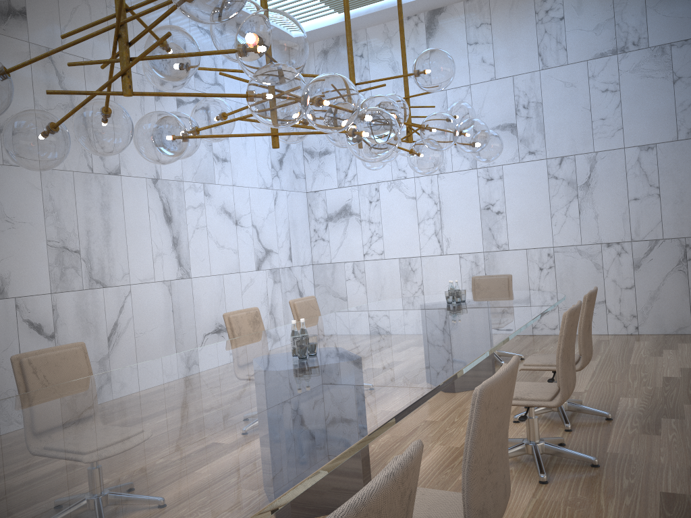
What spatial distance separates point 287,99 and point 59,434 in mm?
1615

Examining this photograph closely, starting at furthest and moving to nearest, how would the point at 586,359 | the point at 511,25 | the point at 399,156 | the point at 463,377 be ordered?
the point at 399,156
the point at 511,25
the point at 463,377
the point at 586,359

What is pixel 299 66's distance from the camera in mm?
2290

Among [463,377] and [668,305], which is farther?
[668,305]

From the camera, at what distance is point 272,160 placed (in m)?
9.51

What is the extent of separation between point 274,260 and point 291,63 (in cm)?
722

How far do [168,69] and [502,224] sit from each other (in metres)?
6.60

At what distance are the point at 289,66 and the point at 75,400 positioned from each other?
6.00 feet

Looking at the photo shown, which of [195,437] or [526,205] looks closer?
[195,437]

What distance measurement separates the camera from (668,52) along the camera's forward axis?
7678mm

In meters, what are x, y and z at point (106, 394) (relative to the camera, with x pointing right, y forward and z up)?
(-1.15, 2.89, -0.65)

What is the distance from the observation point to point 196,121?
356 centimetres

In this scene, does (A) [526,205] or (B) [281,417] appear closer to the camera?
(B) [281,417]

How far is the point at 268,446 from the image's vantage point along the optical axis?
1882 mm

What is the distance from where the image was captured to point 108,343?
6.53m

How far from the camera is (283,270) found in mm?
9556

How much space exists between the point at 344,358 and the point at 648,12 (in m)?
7.01

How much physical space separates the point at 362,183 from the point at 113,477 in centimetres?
837

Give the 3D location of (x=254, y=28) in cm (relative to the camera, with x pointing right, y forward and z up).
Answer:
(-33, 219, 85)

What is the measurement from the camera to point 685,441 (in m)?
3.94

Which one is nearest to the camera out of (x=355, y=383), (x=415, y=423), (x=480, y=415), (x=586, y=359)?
(x=480, y=415)

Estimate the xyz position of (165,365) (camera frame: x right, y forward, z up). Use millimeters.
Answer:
(-1081, 3596, -639)

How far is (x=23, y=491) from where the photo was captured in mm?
1666
